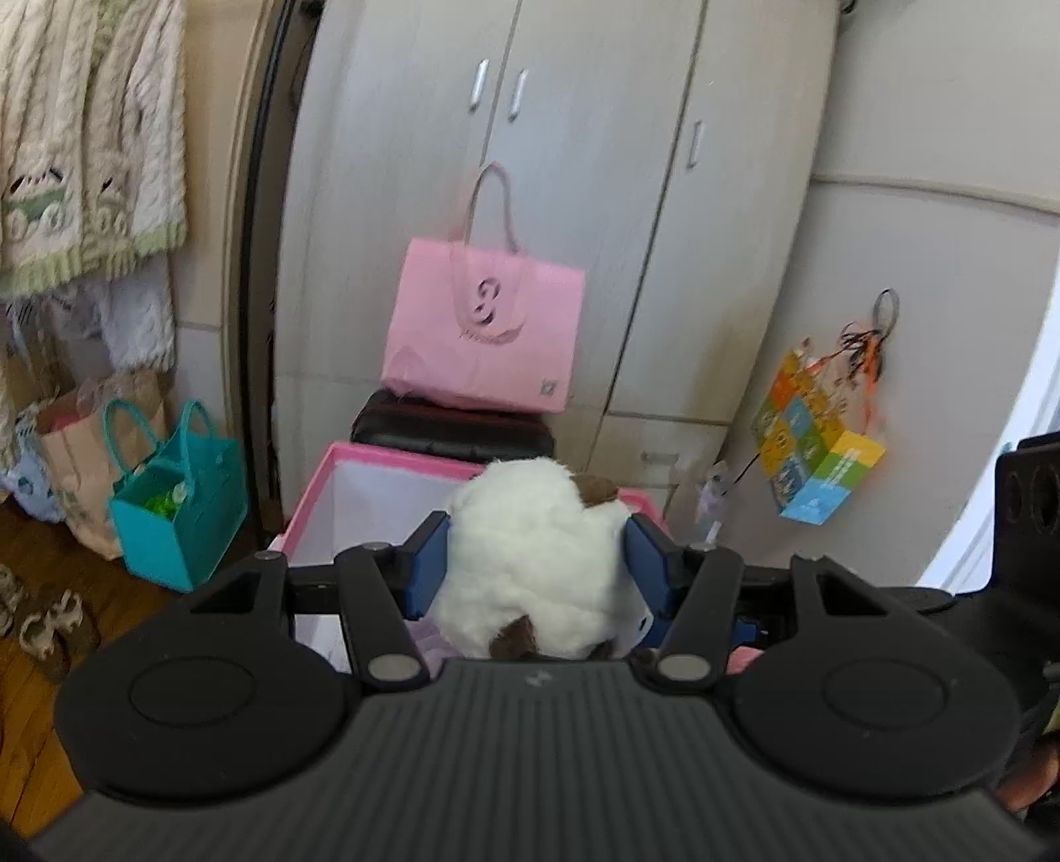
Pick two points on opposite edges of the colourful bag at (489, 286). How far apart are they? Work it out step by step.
Actual size ≈ 30.9 cm
Endpoints: (402, 273), (581, 301)
Apparent size = √((581 − 402)² + (301 − 273)²) = 181 px
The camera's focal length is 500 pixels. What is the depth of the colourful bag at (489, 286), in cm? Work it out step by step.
Distance from the camera = focal length × actual size / apparent size = 500 × 30.9 / 181 = 85.4 cm
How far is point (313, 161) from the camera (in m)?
0.733
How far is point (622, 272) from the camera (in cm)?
93.2
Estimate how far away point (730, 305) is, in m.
1.006
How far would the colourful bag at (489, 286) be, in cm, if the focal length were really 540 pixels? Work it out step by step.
Distance from the camera = focal length × actual size / apparent size = 540 × 30.9 / 181 = 92.2 cm
